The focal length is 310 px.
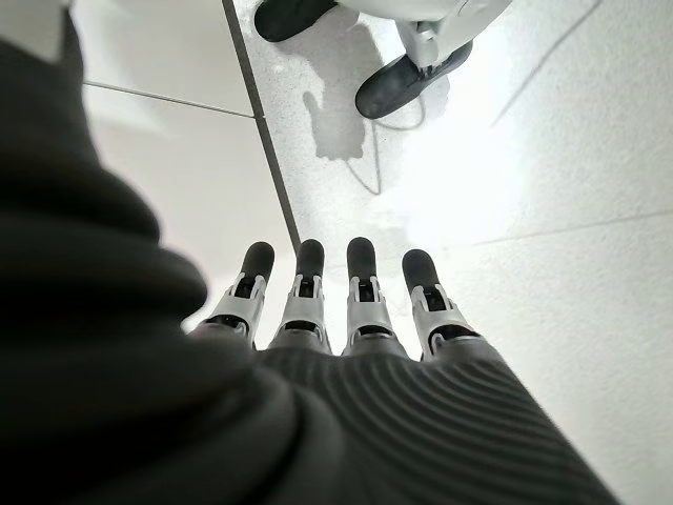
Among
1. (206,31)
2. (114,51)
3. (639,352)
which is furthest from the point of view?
(639,352)

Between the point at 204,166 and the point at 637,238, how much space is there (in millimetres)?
665

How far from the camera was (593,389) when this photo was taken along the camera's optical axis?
58.1 centimetres

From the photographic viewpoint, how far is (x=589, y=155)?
48.2 cm

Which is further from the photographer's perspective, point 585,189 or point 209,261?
point 585,189

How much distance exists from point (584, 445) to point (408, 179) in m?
0.640

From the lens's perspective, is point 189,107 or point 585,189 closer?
point 189,107

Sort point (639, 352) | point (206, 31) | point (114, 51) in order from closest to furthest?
point (114, 51)
point (206, 31)
point (639, 352)

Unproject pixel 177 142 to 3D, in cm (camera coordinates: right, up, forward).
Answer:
(-13.7, 11.6, 32.6)

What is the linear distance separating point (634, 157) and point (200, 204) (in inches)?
24.82

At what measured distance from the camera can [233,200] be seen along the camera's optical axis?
1.324ft

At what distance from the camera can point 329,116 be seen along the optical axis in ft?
1.853

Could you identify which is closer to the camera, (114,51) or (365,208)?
(114,51)

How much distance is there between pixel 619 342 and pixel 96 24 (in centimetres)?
85.5

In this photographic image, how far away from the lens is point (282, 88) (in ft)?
1.869

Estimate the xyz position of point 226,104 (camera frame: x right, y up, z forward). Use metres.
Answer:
(-0.113, 0.203, 0.429)

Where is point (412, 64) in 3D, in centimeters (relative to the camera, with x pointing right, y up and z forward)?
(15.4, 28.2, 47.0)

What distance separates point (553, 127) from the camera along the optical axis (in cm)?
48.4

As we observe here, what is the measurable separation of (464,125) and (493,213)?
6.14 inches

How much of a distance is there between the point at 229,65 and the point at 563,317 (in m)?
0.696

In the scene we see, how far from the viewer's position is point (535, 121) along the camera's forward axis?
0.488 m

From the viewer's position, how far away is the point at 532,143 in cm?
49.8

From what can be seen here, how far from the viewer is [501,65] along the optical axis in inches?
18.82
